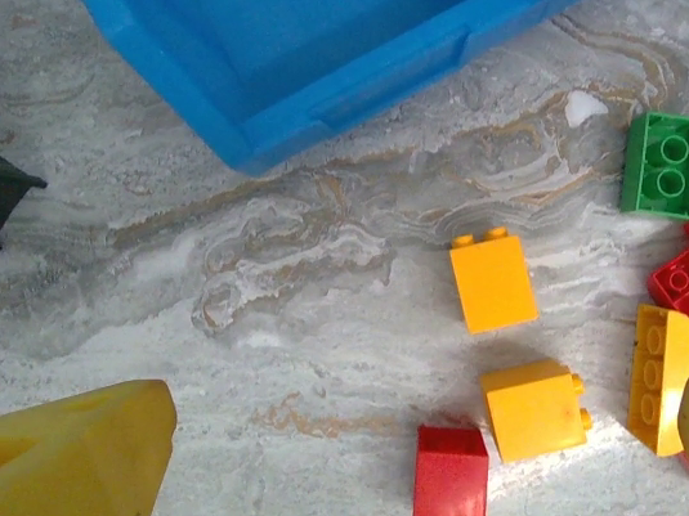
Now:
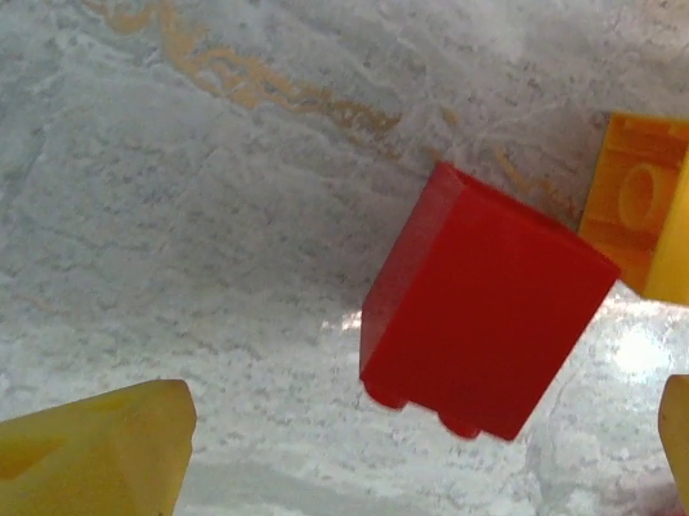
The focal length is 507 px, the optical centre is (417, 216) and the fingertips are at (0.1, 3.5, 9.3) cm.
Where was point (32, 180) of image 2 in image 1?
[264, 501]
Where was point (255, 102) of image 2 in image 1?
[337, 433]
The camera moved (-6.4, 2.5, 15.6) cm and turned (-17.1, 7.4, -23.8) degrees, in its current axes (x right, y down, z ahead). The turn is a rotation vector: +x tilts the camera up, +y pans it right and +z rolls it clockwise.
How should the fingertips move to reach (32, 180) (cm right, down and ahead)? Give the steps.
Match in image 1: (264, 501)
Lens distortion: small
Corrected for the turn = (264, 501) rotated by (17.1, -7.4, 23.8) degrees = (139, 248)
Shift in x = 139 − 32 = 107 px
Pixels from centre = 139 − 417 = -278 px
Depth = (focal length × move right − pixels from centre × move ahead) ÷ shift = (507 × (-6.4) − (-278) × 15.6) ÷ 107 = (-3244.8 − (-4336.8)) ÷ 107 = 1092 ÷ 107 = 10.2 cm
Right of the camera = (x − centre x) × depth ÷ focal length = (32 − 417) × 10.2 ÷ 507 = -7.7 cm
Down from the camera = (y − centre y) × depth ÷ focal length = (180 − 216) × 10.2 ÷ 507 = -0.7 cm
From the fingertips = (right, down, depth) − fingertips = (-7.7, -0.7, 10.2) − (0.1, 3.5, 9.3) = (-7.8, -4.2, 0.9) cm
Is that point where the fingertips would close? no
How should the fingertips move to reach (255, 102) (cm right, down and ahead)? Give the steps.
Match in image 1: (337, 433)
Lens distortion: small
Corrected for the turn = (337, 433) rotated by (17.1, -7.4, 23.8) degrees = (228, 217)
Shift in y = 217 − 102 = 115 px
Pixels from centre = 217 − 216 = 1 px
Depth = (focal length × move down − pixels from centre × move ahead) ÷ shift = (507 × 2.5 − 1 × 15.6) ÷ 115 = (1267.5 − 15.6) ÷ 115 = 1251.9 ÷ 115 = 10.9 cm
Right of the camera = (x − centre x) × depth ÷ focal length = (255 − 417) × 10.9 ÷ 507 = -3.5 cm
Down from the camera = (y − centre y) × depth ÷ focal length = (102 − 216) × 10.9 ÷ 507 = -2.5 cm
From the fingertips = (right, down, depth) − fingertips = (-3.5, -2.5, 10.9) − (0.1, 3.5, 9.3) = (-3.6, -6.0, 1.6) cm
Is that point where the fingertips would close? no
